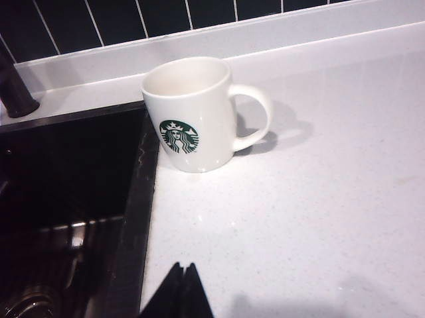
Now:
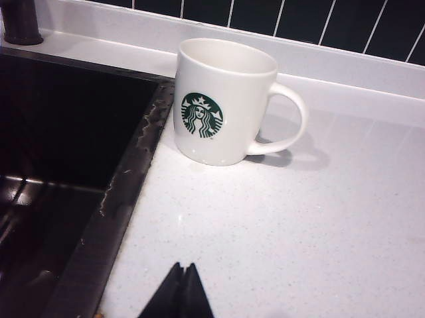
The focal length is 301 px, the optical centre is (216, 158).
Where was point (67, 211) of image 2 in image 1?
[112, 241]
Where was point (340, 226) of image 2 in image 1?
[329, 190]
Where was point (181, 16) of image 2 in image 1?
[147, 36]
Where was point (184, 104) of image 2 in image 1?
[162, 131]
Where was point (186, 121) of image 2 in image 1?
[169, 144]
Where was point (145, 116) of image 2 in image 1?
[139, 146]
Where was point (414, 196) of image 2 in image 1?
[401, 136]
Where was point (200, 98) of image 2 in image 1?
[172, 123]
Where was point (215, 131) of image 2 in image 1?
[195, 145]
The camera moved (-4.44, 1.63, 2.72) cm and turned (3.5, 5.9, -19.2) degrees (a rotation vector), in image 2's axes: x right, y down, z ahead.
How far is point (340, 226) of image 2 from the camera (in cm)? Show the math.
Same point in image 1: (329, 190)
Lens distortion: small
With the camera's turn undone = (329, 190) rotated by (-3.5, -5.9, 19.2) degrees = (277, 237)
Shift in x = 277 - 340 = -63 px
Pixels from centre = 277 - 216 = 61 px
Depth = (focal length × move right - pixels from centre × move ahead) / shift = (301 × (-4.44) - 61 × 2.72) / (-63) = (-1336.44 - 165.92) / (-63) = -1502.36 / (-63) = 23.8 cm
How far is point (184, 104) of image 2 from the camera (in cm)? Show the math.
Same point in image 1: (162, 131)
Lens distortion: small
With the camera's turn undone = (162, 131) rotated by (-3.5, -5.9, 19.2) degrees = (139, 127)
Shift in x = 139 - 184 = -45 px
Pixels from centre = 139 - 216 = -77 px
Depth = (focal length × move right - pixels from centre × move ahead) / shift = (301 × (-4.44) - (-77) × 2.72) / (-45) = (-1336.44 - (-209.44)) / (-45) = -1127 / (-45) = 25.0 cm
